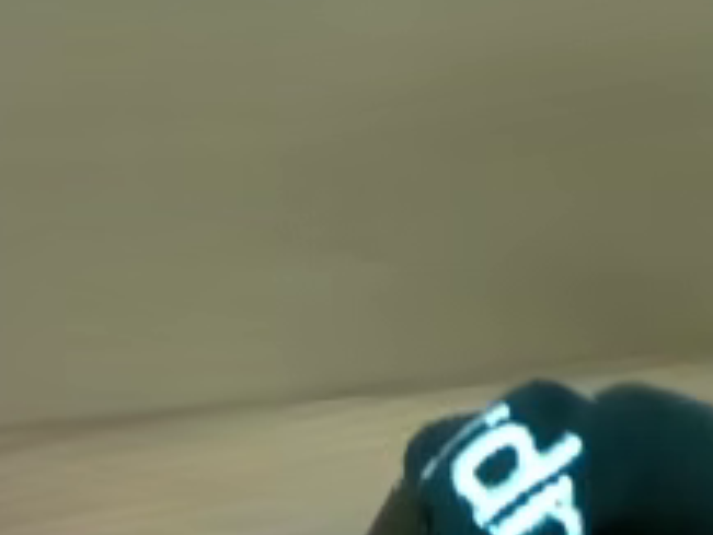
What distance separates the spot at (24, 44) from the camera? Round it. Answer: approximately 0.40 m
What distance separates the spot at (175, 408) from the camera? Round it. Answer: approximately 0.61 m
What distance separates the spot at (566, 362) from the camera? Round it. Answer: approximately 0.56 m
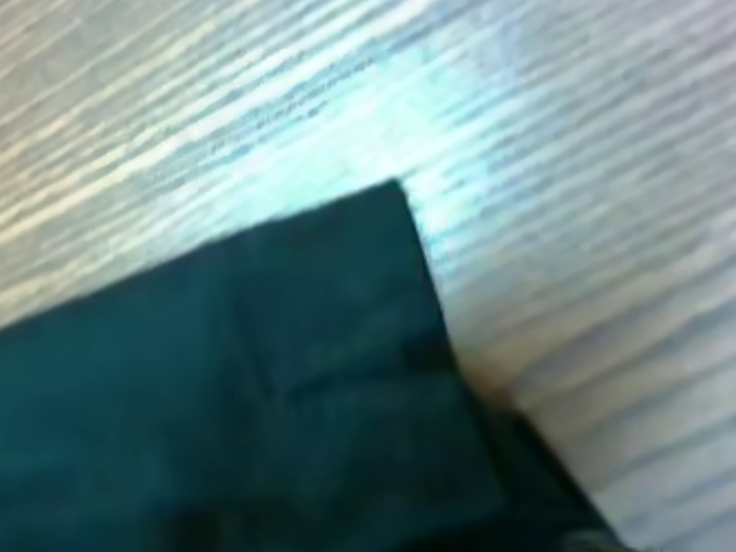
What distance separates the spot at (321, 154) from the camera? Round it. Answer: approximately 0.19 m
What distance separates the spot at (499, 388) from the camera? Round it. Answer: approximately 0.19 m
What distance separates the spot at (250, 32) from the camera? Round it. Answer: approximately 0.20 m
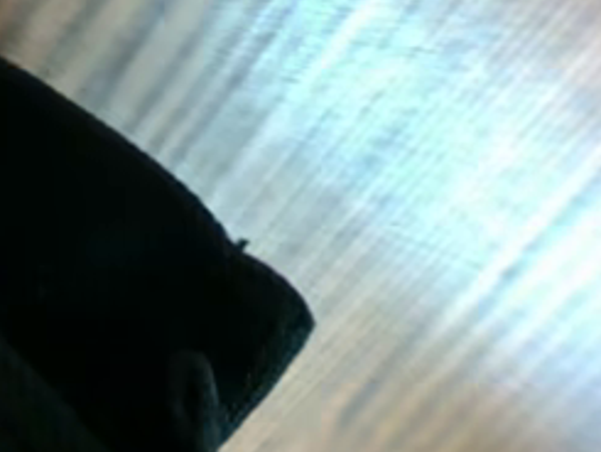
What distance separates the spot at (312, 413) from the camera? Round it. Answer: approximately 0.18 m
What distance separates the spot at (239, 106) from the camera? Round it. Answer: approximately 0.13 m
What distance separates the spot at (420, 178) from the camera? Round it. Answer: approximately 0.15 m
